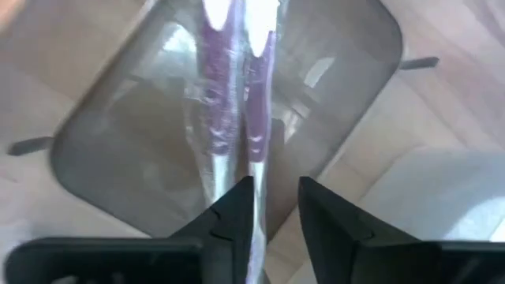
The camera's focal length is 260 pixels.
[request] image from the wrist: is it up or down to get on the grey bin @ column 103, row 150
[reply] up
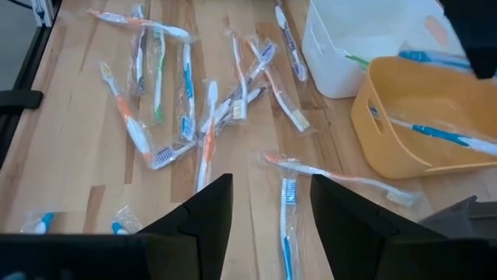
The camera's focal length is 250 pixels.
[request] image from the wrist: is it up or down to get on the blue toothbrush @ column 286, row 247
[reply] down
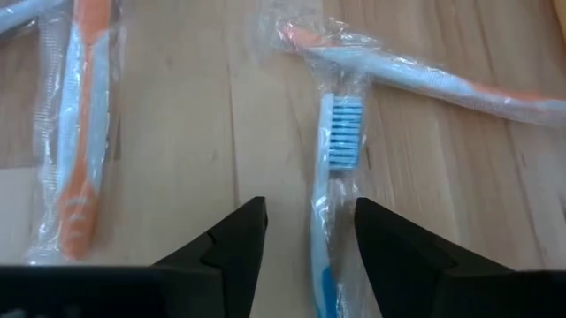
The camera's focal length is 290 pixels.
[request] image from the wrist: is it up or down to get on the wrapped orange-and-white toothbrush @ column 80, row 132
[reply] up
